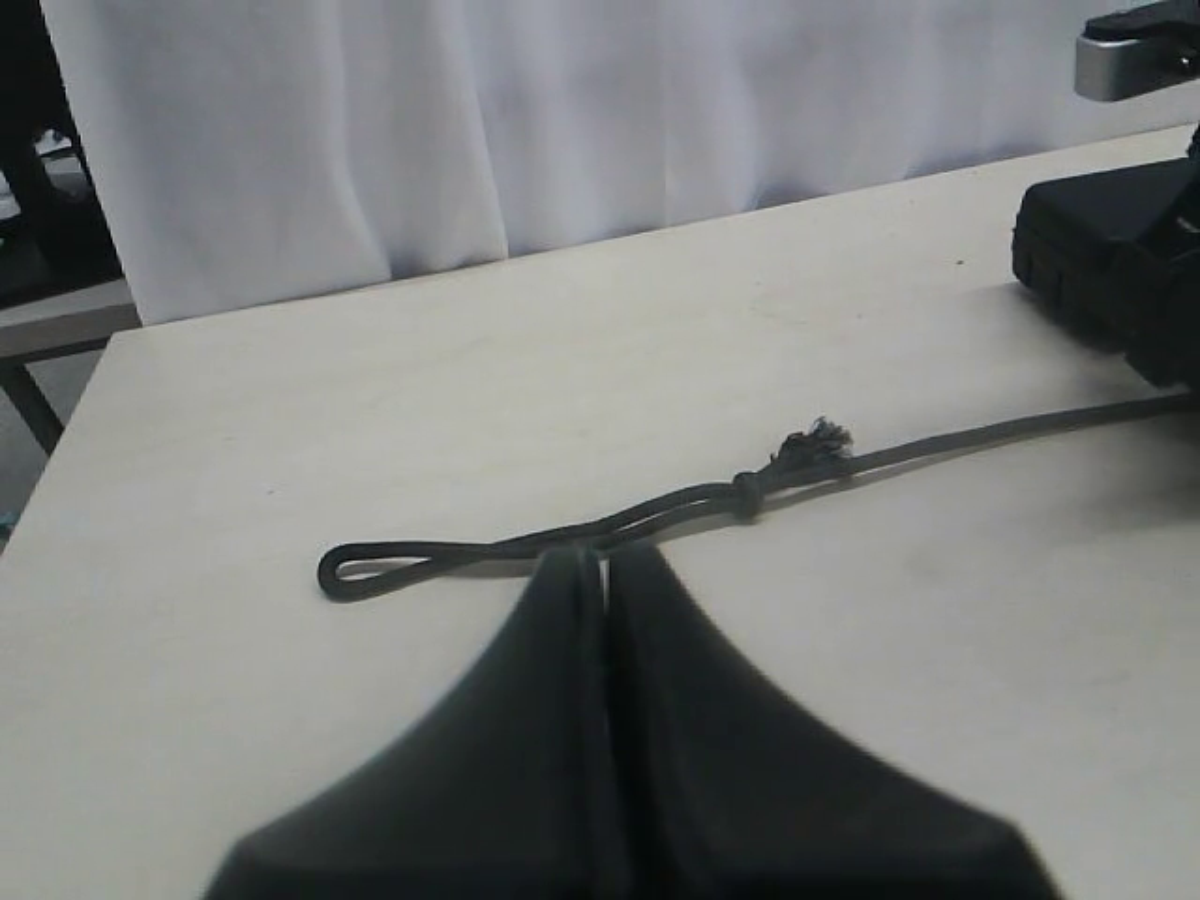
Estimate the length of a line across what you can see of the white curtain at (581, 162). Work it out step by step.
Physical size: about 65.1 cm
Endpoints: (89, 162), (985, 162)
Size in pixels = 985 - 89 = 896 px
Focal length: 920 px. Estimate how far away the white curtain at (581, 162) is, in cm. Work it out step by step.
Depth = focal length * physical size / size in pixels = 920 * 65.1 / 896 = 66.8 cm
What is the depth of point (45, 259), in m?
0.743
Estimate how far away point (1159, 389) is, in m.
0.455
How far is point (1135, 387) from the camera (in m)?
0.457
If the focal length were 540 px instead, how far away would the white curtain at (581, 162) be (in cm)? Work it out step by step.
Depth = focal length * physical size / size in pixels = 540 * 65.1 / 896 = 39.2 cm
